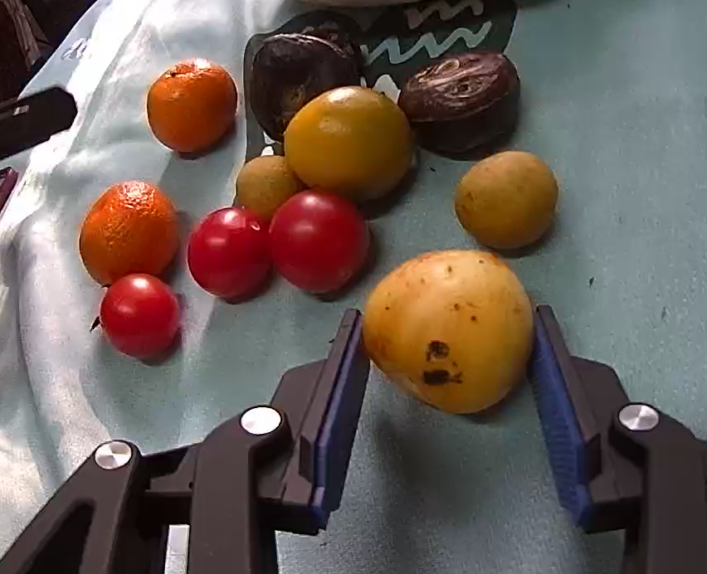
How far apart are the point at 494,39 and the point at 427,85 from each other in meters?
0.057

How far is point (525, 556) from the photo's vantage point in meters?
0.099

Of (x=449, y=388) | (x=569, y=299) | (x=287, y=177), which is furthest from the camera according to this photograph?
(x=287, y=177)

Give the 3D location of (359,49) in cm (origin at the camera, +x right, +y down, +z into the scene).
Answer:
(0.0, -11.2, 22.4)

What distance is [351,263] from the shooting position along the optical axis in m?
0.148

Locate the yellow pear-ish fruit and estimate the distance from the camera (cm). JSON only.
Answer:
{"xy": [450, 330], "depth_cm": 10.1}

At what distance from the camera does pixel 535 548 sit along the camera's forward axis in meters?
0.099

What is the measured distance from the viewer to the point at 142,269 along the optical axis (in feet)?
0.605

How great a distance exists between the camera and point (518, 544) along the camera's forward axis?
102 millimetres

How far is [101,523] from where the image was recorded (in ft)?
0.202

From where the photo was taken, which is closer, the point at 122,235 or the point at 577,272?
the point at 577,272

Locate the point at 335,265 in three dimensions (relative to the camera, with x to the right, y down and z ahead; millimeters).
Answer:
(-5, -6, 146)

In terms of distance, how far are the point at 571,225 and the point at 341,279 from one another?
6.8 cm

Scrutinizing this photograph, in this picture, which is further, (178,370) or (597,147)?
(178,370)

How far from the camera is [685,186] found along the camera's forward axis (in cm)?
12.1

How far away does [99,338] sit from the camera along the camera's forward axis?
199mm

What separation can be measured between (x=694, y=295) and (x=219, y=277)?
5.46 inches

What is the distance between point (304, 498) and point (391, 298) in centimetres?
5.1
